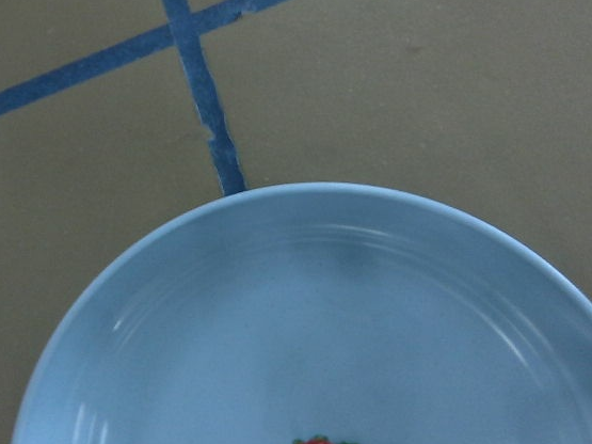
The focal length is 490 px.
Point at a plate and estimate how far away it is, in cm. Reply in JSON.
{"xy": [371, 317], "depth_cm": 16.7}
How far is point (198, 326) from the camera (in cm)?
17.4
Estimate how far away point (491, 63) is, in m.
0.174
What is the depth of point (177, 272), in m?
0.168
